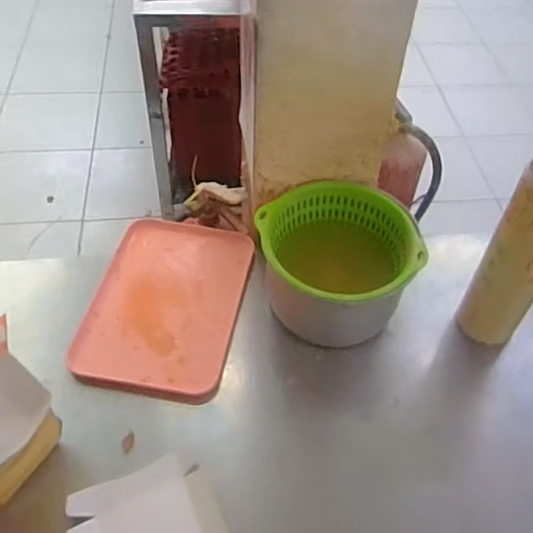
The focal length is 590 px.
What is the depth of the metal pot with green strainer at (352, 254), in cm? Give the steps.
Endpoints: (261, 253), (428, 253)
True size ≈ 25.3 cm
Size in pixels = 428 - 261 = 167 px
Depth = focal length · true size / size in pixels = 590 · 25.3 / 167 = 89.4 cm
